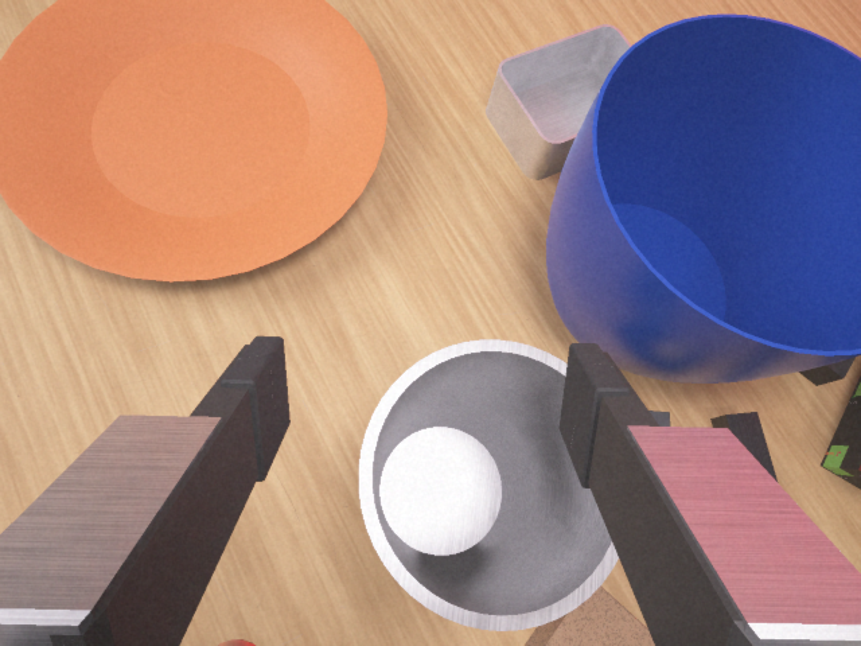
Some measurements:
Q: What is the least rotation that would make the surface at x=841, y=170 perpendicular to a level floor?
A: 5 degrees
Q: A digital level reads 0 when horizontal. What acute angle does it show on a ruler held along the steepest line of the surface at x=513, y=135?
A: 90 degrees
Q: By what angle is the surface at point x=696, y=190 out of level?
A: 72 degrees
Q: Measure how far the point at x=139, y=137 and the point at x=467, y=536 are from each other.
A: 30.0 cm
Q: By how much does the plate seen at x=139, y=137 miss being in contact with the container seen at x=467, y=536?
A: 11.1 cm
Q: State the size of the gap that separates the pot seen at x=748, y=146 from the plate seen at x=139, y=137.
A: 10.5 cm
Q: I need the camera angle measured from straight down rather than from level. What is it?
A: 20 degrees
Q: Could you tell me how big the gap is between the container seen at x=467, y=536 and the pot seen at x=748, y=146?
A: 5.3 cm
